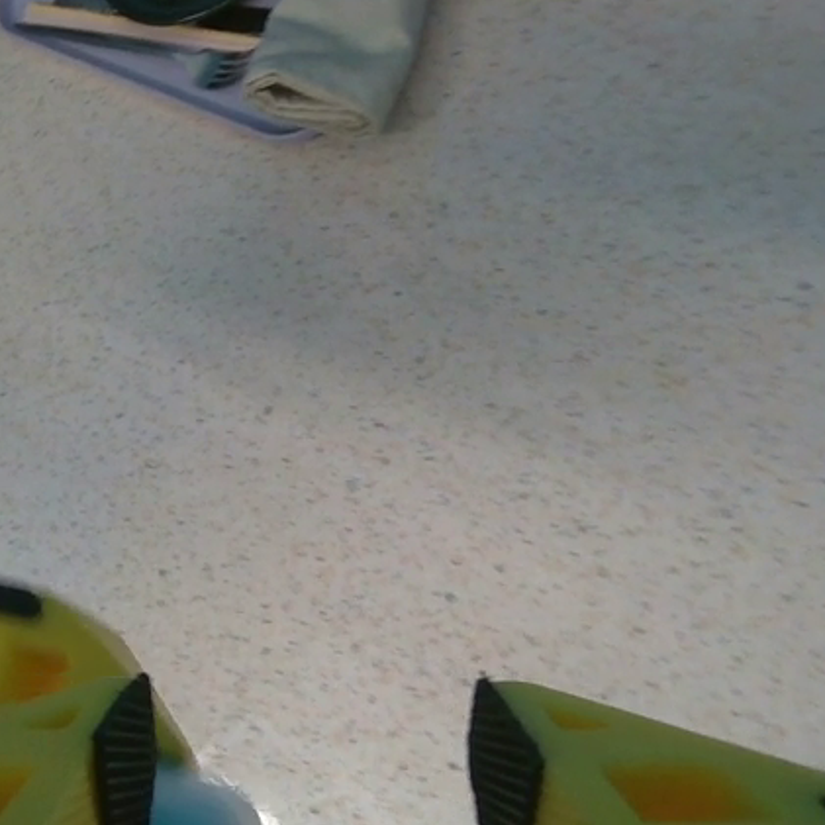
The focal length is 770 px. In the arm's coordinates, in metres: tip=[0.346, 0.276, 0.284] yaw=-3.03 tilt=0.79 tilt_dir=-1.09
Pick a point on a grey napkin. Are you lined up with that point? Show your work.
Grey napkin: pixel (330, 63)
Going straight down, the gripper lands at: (525, 658)
Offset right in the image ≈ -0.066 m
Offset up in the image ≈ 0.291 m
Image right, in the arm's axes = (cos(yaw), sin(yaw)) = (cos(-3.03), sin(-3.03)) = (-0.994, -0.111)
Image up, in the arm's axes = (-sin(yaw), cos(yaw)) = (0.111, -0.994)
Move = offset right · image right + offset up · image up = -0.066 · (-0.994, -0.111) + 0.291 · (0.111, -0.994) = (0.098, -0.282) m
Goal = tip + move = (0.346, 0.276) + (0.098, -0.282) = (0.444, -0.006) m
Distance to move = √(0.098² + (-0.282)²) = 0.299 m
Lined up (within 0.02 m)? 0.299 ≥ 0.02, so no
